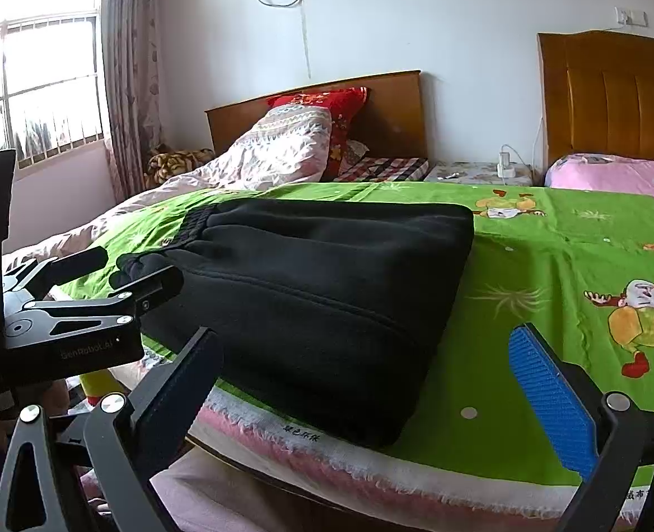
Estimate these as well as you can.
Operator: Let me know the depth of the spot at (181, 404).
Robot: 0.085 metres
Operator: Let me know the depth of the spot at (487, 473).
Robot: 0.142 metres
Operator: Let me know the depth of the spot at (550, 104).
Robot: 1.201 metres
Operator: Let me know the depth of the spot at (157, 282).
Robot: 0.191 metres
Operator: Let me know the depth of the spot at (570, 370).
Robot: 0.075 metres
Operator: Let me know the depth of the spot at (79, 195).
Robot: 1.908 metres
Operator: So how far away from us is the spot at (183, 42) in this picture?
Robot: 2.062 metres
